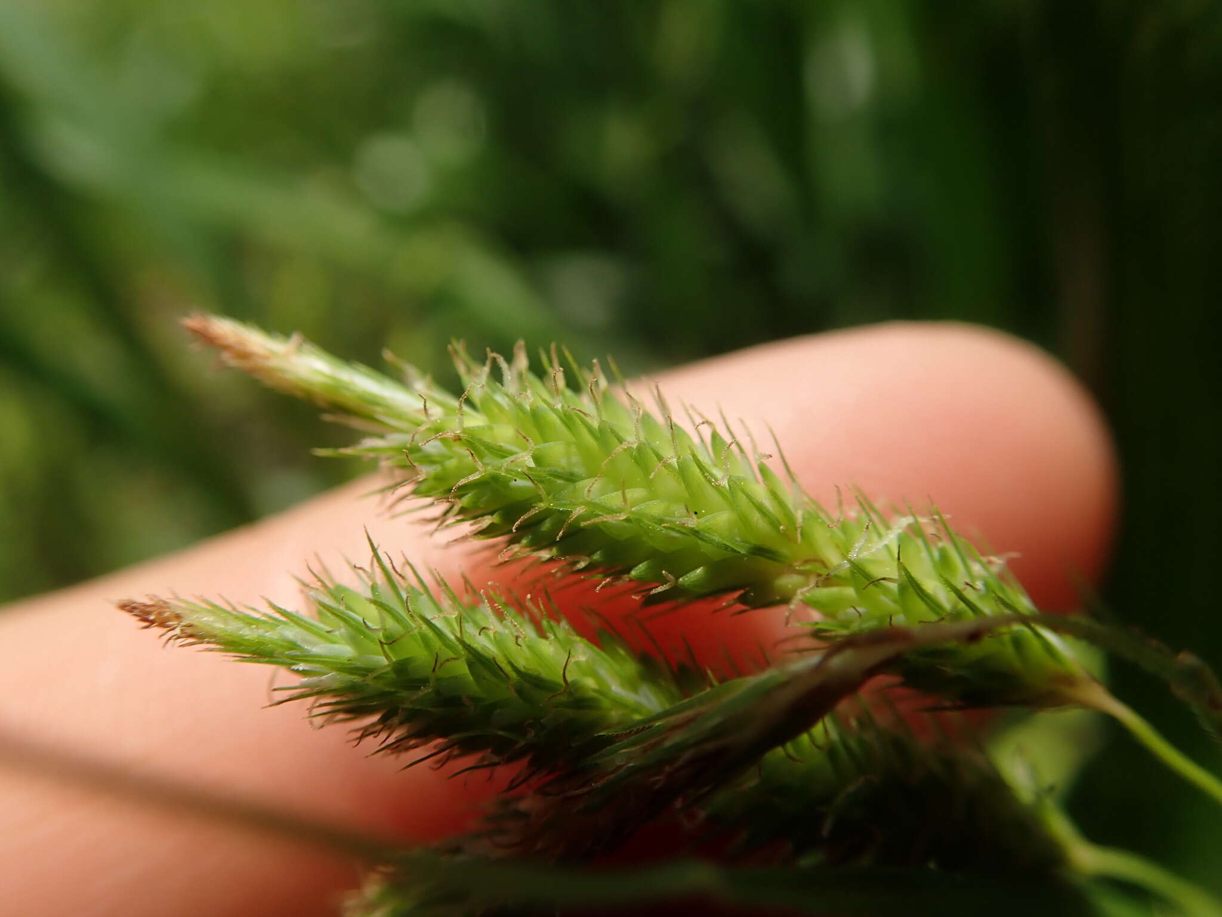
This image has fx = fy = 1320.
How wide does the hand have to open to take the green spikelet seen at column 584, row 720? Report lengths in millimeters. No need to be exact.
7 mm

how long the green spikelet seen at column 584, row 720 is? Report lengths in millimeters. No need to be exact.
31 mm

